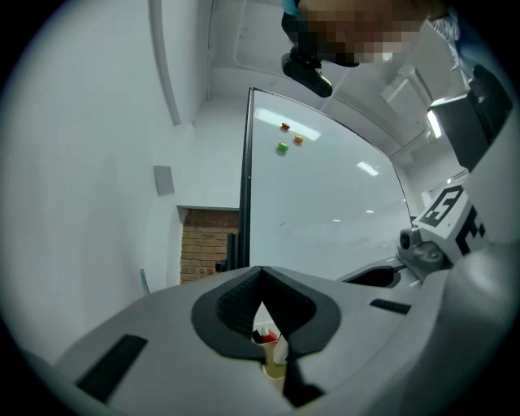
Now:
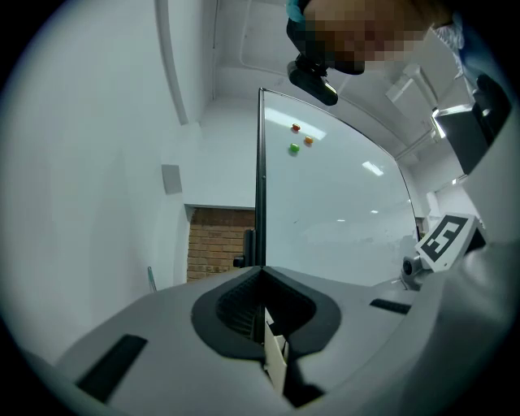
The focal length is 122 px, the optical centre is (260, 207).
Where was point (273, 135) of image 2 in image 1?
[261, 134]
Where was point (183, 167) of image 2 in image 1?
[175, 168]
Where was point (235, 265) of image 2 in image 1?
[217, 269]
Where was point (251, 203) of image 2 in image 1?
hidden
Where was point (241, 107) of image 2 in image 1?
[235, 108]
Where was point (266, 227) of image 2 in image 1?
[250, 230]
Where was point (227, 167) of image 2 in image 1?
[220, 168]
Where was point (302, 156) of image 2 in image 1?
[292, 155]
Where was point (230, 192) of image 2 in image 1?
[223, 193]
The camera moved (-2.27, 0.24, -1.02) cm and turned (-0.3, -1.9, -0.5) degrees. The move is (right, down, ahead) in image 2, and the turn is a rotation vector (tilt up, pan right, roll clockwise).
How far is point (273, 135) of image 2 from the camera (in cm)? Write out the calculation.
Match in image 1: (261, 134)
Lens distortion: too large to triangulate
Depth ~ 31.0 cm
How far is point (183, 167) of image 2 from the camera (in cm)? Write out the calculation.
Match in image 1: (175, 168)
Lens distortion: too large to triangulate
Depth ~ 83.5 cm
